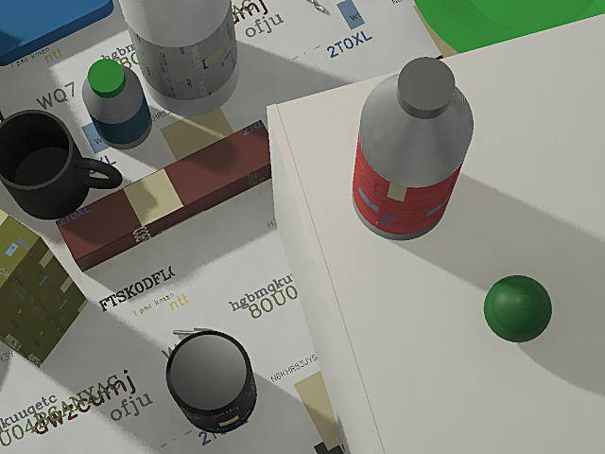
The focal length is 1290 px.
Tell me how far into the scene the bottle at column 116, row 104 sits, measured from the camera. No need to be exact.
approx. 108 cm
What's the distance between the mug at column 42, row 159 and the surface at column 577, row 408? No need to be exact.
approx. 56 cm
What's the distance from my viewpoint to the box at column 167, row 197? No need to be exact.
approx. 111 cm
Judging from the image, how far is the bottle at column 116, row 104 from the box at column 167, row 197? No need to be exact.
approx. 9 cm
What's the depth of the surface at column 577, row 408 in this frame? No need to be exact.
approx. 82 cm
distance camera the mug at column 42, row 159
No need to be exact.
approx. 116 cm
For this image, determine the depth of the surface at column 94, row 323. No need to be exact.
approx. 112 cm
If you measured from the camera, would the surface at column 62, row 397 or the surface at column 399, row 200 be closer?
the surface at column 399, row 200
